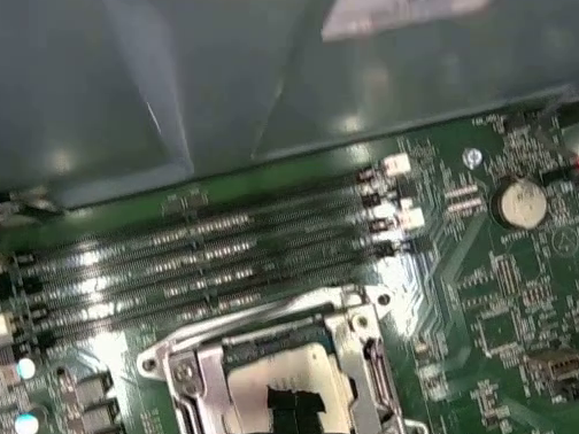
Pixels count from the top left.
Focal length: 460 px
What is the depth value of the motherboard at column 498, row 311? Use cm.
about 19.3cm
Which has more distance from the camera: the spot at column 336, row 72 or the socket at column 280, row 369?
the socket at column 280, row 369
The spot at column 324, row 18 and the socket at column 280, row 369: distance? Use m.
about 0.130m
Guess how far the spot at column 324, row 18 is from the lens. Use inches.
about 2.9in
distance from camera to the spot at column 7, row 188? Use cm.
about 13.5cm
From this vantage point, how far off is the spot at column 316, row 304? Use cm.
about 17.7cm
